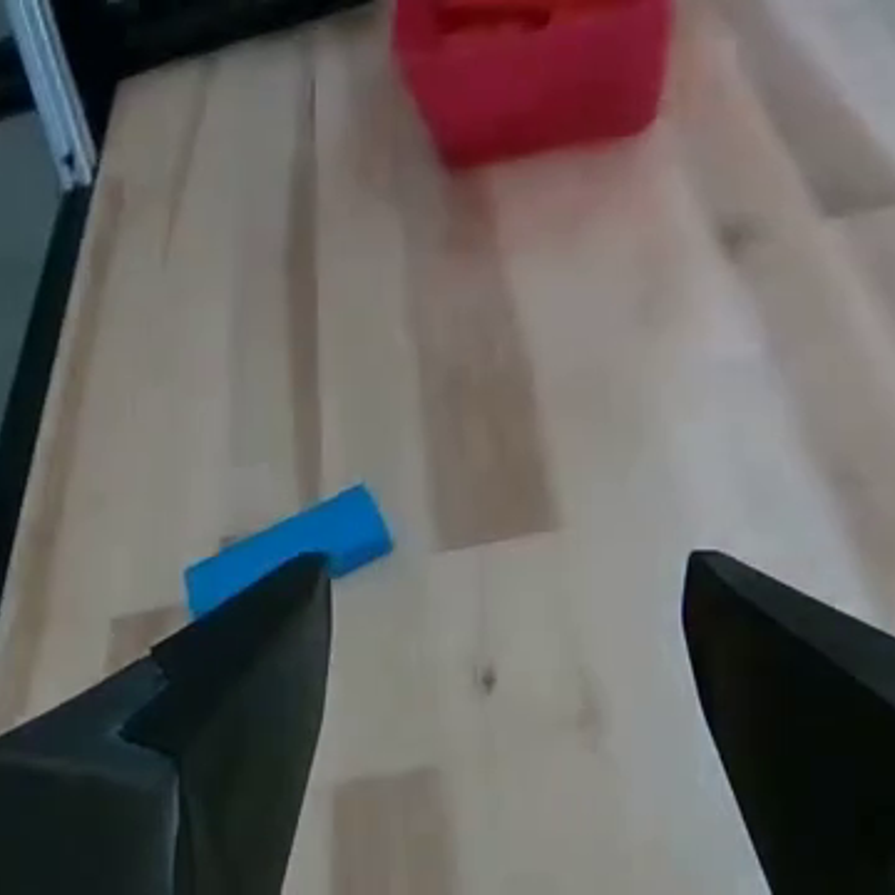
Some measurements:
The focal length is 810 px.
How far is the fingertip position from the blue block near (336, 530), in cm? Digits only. 18.8
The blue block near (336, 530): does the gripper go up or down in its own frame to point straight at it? down
